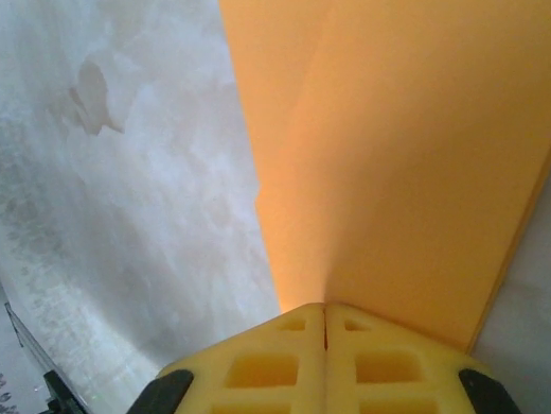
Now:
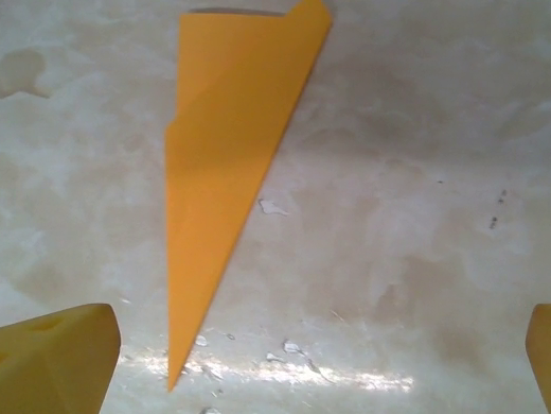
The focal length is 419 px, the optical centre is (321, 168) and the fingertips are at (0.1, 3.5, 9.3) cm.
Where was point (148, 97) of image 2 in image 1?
[212, 124]
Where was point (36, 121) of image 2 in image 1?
[127, 167]
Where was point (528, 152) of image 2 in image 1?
out of view
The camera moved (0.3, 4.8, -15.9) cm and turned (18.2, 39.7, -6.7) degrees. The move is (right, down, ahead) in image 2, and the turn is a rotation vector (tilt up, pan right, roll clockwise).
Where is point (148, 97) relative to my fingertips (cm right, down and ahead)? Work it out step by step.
Match in image 1: (212, 124)
Lens distortion: small
Corrected for the turn = (212, 124) rotated by (-18.2, -39.7, 6.7) degrees = (-268, 234)
Disparity in x = -268 - 148 = -416 px
Pixels from centre = -268 - 321 = -589 px
Depth = (focal length × move right - pixels from centre × move ahead) / disparity = (419 × 0.3 - (-589) × (-15.9)) / (-416) = (125.7 - 9365.1) / (-416) = -9239.4 / (-416) = 22.2 cm
Right of the camera = (x - centre x) × depth / focal length = (148 - 321) × 22.2 / 419 = -9.2 cm
Down from the camera = (y - centre y) × depth / focal length = (97 - 168) × 22.2 / 419 = -3.8 cm
Offset = (right, down, depth) - fingertips = (-9.2, -3.8, 22.2) - (0.1, 3.5, 9.3) = (-9.3, -7.3, 12.9) cm
Between the fingers? no
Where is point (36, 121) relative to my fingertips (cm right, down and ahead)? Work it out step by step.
Match in image 1: (127, 167)
Lens distortion: small
Corrected for the turn = (127, 167) rotated by (-18.2, -39.7, 6.7) degrees = (-624, 309)
Disparity in x = -624 - 36 = -660 px
Pixels from centre = -624 - 321 = -945 px
Depth = (focal length × move right - pixels from centre × move ahead) / disparity = (419 × 0.3 - (-945) × (-15.9)) / (-660) = (125.7 - 15025.5) / (-660) = -14899.8 / (-660) = 22.6 cm
Right of the camera ≈ -15.6 cm
Down from the camera ≈ -2.5 cm
Offset = (right, down, depth) - fingertips = (-15.6, -2.5, 22.6) - (0.1, 3.5, 9.3) = (-15.7, -6.0, 13.3) cm
Between the fingers? no
